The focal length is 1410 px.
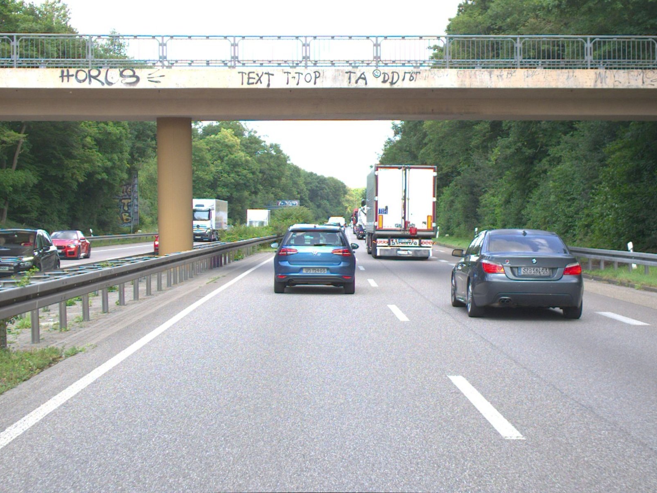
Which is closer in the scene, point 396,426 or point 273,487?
point 273,487

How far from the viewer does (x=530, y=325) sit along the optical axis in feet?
69.5

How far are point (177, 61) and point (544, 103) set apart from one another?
37.4ft

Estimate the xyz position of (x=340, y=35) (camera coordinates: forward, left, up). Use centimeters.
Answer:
(4139, -35, 616)

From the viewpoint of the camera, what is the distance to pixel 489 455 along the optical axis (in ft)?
30.7

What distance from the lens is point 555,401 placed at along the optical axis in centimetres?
1234

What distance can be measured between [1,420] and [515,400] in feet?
14.6

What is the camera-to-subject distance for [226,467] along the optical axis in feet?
28.6

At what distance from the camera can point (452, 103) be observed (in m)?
43.4

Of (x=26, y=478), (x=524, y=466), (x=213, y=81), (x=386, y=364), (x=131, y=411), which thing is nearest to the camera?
(x=26, y=478)

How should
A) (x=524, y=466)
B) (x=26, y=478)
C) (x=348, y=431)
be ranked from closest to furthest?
(x=26, y=478) → (x=524, y=466) → (x=348, y=431)

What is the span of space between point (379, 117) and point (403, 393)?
3250cm

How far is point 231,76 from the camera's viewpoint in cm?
4103

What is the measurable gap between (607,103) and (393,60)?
840cm

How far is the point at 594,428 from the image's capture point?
10817mm

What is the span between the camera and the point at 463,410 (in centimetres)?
1162

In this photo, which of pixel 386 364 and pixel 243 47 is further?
pixel 243 47

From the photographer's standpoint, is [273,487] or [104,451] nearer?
[273,487]

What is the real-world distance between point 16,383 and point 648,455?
19.2 ft

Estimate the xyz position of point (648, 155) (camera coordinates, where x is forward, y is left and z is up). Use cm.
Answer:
(5411, -1230, 345)

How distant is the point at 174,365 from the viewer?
579 inches

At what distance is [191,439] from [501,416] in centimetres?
284

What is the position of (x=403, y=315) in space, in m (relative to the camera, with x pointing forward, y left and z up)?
(23.23, -1.23, -1.13)
